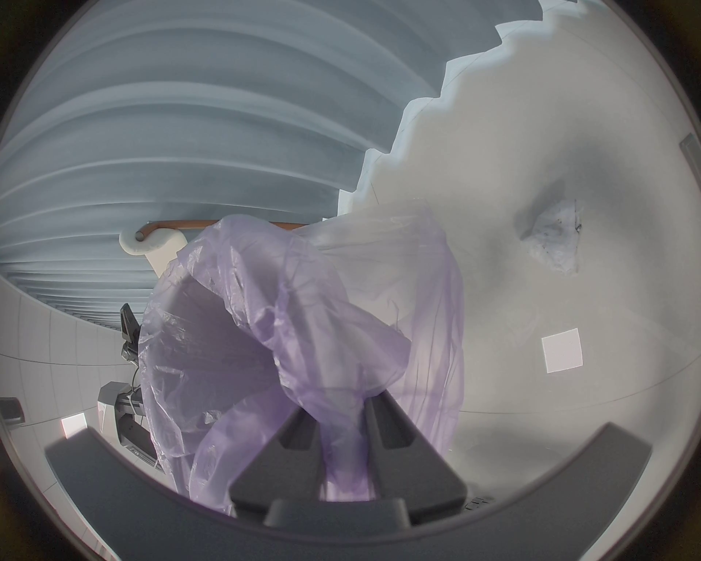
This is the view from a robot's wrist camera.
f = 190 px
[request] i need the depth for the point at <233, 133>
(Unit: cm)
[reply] About 37.4 cm.
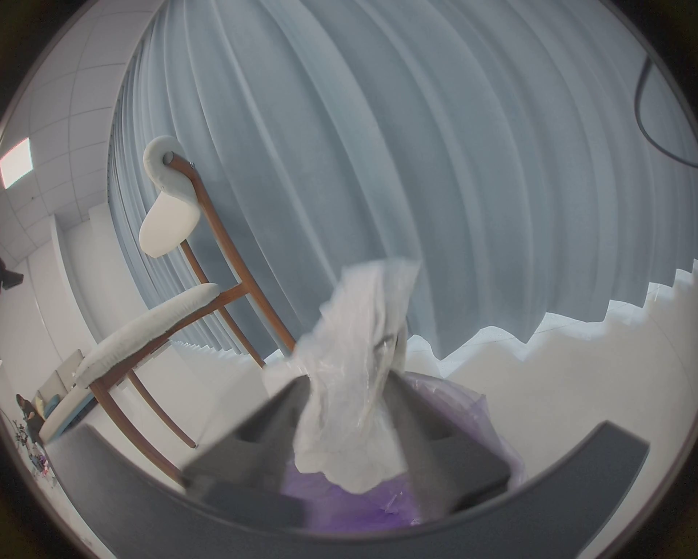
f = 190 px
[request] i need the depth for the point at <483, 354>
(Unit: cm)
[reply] About 39.8 cm.
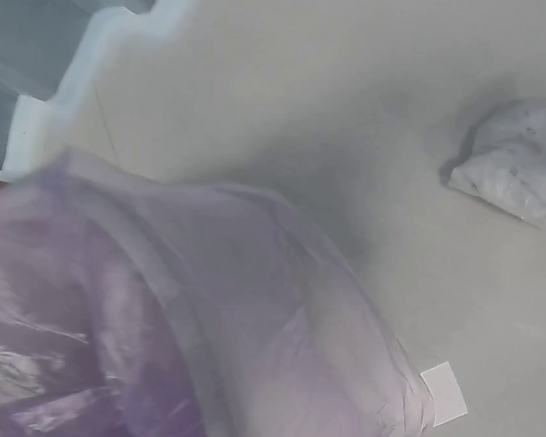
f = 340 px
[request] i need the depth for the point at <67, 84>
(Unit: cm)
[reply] About 50.2 cm.
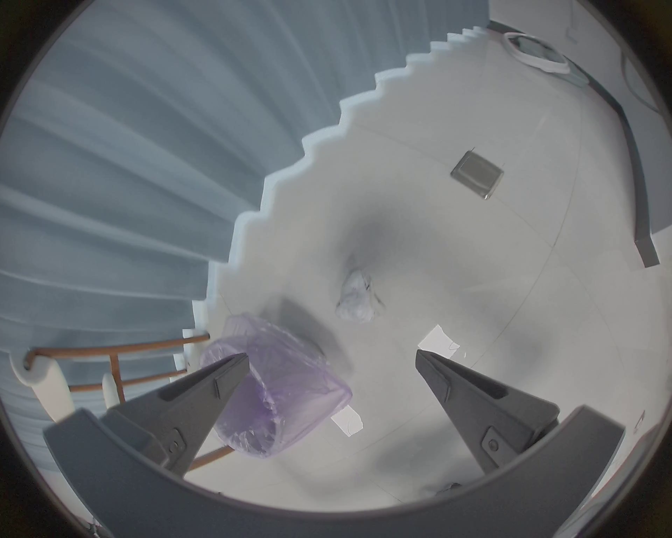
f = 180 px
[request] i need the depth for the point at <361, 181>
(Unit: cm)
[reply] About 48.2 cm.
